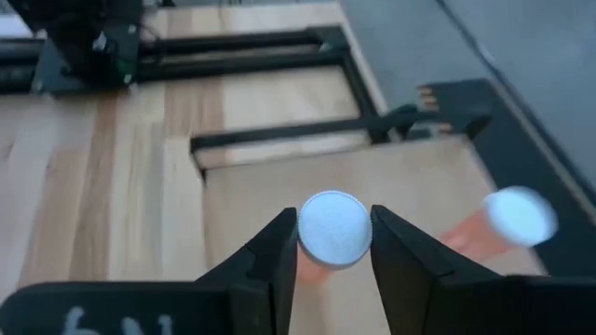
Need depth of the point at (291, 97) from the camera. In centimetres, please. 44.3cm, roughly.
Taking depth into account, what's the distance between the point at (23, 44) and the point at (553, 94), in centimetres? Just about 248.0cm.
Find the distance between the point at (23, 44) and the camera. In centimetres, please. Roughly 44.3cm.
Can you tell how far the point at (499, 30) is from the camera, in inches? 86.7in, roughly.
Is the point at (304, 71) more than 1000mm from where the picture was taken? No.
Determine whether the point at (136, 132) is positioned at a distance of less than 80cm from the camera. Yes.
